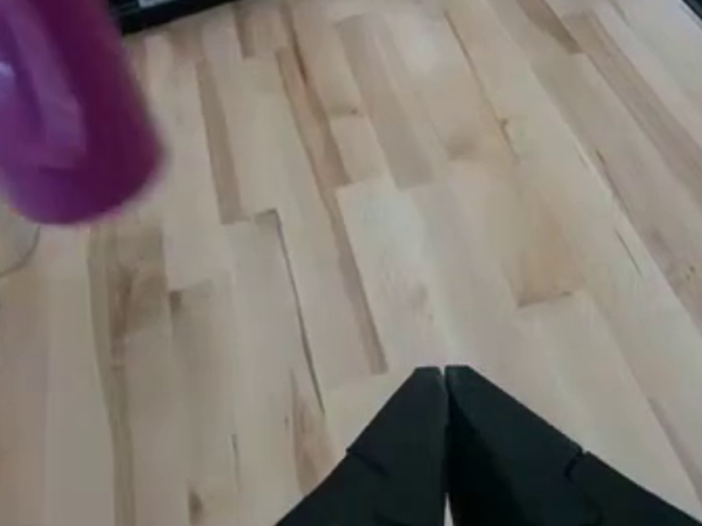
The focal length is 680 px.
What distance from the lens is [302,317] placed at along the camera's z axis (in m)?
0.443

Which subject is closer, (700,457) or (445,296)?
(700,457)

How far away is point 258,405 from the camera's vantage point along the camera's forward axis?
1.356 feet

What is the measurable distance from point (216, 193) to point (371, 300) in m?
0.163

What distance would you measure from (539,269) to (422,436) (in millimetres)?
366

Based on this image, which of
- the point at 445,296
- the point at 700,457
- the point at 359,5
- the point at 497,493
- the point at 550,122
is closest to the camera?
the point at 497,493

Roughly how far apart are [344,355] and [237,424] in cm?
7.6

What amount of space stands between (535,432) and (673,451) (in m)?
0.314

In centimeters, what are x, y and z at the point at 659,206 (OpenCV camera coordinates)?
(20.1, -3.7, 43.4)

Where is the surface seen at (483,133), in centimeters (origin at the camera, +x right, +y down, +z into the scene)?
(9.9, -9.7, 50.3)

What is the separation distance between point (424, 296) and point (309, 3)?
348 millimetres

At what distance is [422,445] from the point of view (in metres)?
0.076

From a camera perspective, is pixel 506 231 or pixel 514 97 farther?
pixel 514 97

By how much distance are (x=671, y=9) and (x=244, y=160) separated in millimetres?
365

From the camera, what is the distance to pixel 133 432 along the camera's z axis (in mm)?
421

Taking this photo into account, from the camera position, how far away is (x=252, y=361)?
0.432 m

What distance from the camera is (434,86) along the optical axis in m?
0.543

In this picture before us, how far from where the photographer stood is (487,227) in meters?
0.453

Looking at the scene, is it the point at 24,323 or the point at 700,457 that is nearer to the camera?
the point at 700,457

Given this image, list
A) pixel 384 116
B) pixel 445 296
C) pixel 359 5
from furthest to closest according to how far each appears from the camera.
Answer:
pixel 359 5 → pixel 384 116 → pixel 445 296

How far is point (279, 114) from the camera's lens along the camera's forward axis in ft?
1.844

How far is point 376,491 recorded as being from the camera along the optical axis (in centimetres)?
6.5

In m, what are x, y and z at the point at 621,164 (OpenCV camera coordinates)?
(0.186, -0.068, 0.459)
